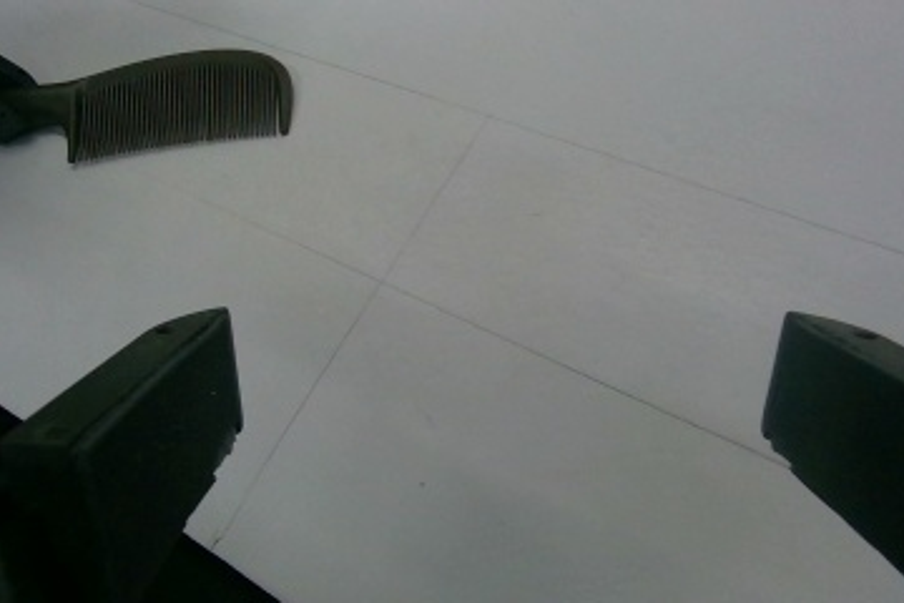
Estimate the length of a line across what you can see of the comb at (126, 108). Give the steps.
True size ≈ 13.0 cm
Opposite edges: (20, 123), (291, 86)
Size in pixels = √((291 − 20)² + (123 − 86)²) = 274 px
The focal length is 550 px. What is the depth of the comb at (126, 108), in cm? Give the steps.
Distance from the camera = focal length × true size / size in pixels = 550 × 13.0 / 274 = 26.1 cm
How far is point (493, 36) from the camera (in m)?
0.266
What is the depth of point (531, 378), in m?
0.192
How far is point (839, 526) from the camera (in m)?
0.163
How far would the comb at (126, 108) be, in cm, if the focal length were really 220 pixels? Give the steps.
Distance from the camera = focal length × true size / size in pixels = 220 × 13.0 / 274 = 10.4 cm
